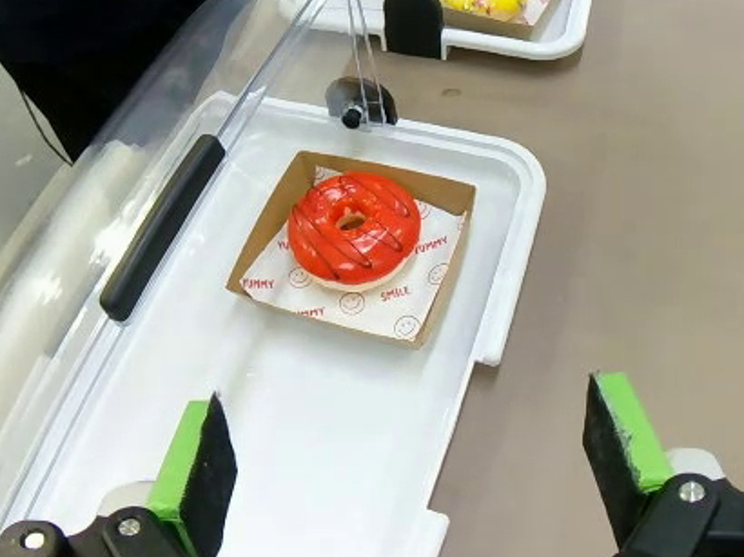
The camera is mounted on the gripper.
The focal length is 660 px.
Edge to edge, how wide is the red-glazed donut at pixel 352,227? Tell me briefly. 9 cm or so.
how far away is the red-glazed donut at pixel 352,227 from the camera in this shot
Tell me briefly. 46 cm or so.
